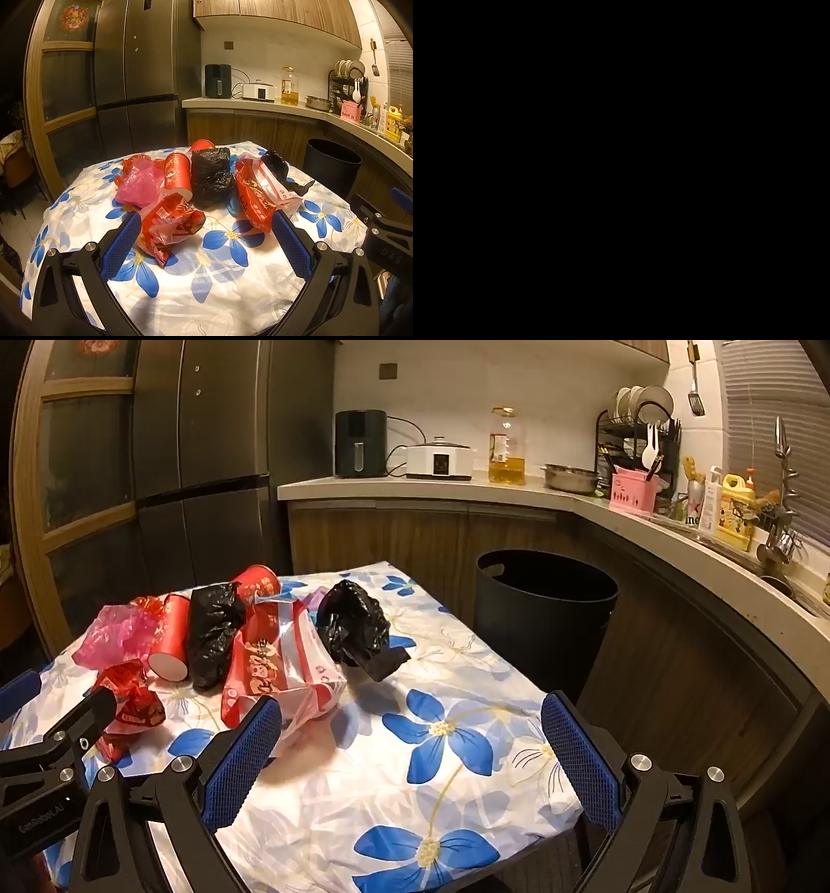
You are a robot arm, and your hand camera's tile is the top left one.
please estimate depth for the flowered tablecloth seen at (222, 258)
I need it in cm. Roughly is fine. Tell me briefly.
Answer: Depth: 20 cm.
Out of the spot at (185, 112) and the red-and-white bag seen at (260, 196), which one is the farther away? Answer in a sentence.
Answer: I think the spot at (185, 112).
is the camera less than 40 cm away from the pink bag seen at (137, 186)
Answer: yes
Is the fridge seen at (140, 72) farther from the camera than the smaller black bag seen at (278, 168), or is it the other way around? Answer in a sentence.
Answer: The fridge is further.
